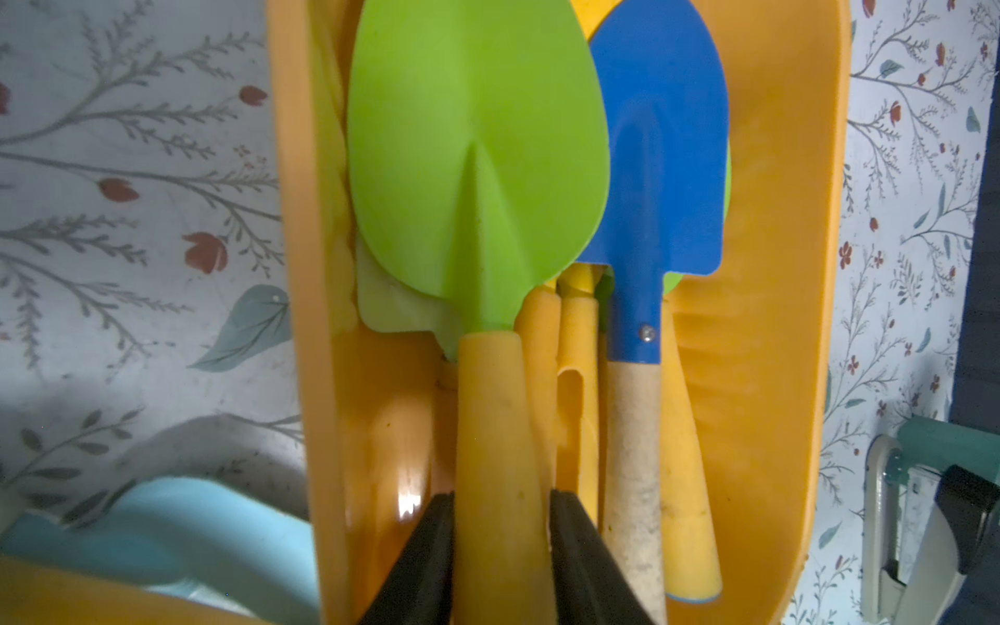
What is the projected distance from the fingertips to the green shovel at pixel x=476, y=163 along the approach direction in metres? 0.035 m
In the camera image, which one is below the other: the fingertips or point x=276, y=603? point x=276, y=603
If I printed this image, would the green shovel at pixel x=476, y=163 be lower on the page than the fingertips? no
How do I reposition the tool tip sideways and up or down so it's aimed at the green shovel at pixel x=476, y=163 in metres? left 0.006 m, up 0.079 m
